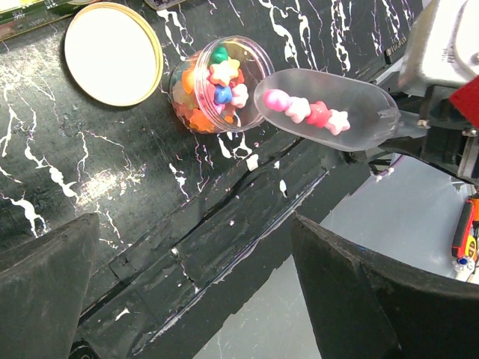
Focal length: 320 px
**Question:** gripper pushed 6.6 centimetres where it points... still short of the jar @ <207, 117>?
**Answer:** Yes

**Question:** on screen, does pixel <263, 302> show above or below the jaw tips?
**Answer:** Below

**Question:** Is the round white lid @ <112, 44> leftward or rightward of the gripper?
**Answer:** Left

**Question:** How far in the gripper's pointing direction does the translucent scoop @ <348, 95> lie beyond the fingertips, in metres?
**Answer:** ~0.149 metres

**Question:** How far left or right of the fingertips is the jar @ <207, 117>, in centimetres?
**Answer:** Right 1.1 centimetres

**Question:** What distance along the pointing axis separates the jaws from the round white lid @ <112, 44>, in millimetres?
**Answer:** ~189 millimetres

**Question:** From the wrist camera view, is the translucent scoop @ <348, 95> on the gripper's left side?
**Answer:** No

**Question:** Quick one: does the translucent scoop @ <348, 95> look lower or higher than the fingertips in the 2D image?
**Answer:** Higher

